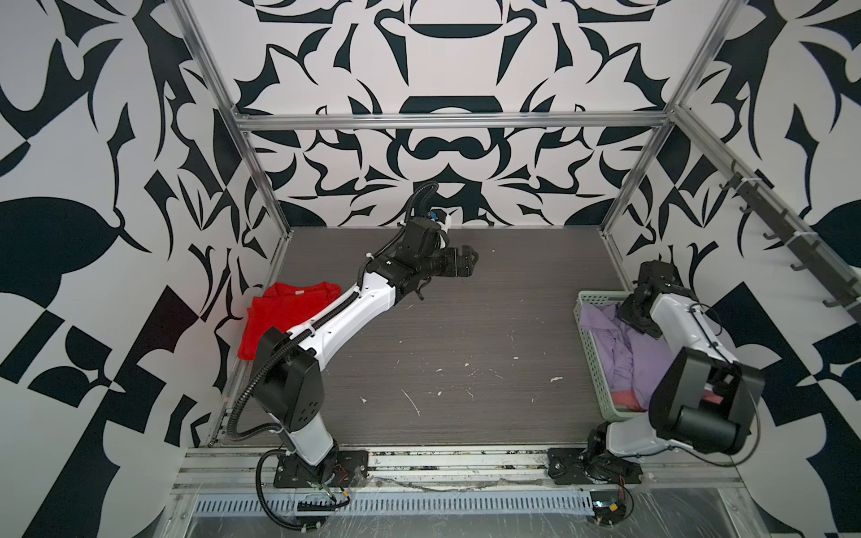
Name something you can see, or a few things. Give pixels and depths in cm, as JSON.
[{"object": "aluminium frame back crossbar", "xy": [246, 123], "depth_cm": 95.3}]
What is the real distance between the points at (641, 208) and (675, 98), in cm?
32.2
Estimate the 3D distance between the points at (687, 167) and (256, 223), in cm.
126.7
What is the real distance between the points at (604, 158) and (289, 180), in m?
1.020
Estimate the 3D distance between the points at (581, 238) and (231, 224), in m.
1.144
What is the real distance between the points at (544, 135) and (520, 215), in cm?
31.3
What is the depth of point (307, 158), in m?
1.066
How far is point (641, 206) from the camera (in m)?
1.087
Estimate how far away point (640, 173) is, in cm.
107.5
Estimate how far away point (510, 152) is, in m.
1.062
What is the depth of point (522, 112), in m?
0.956
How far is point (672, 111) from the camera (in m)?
0.916
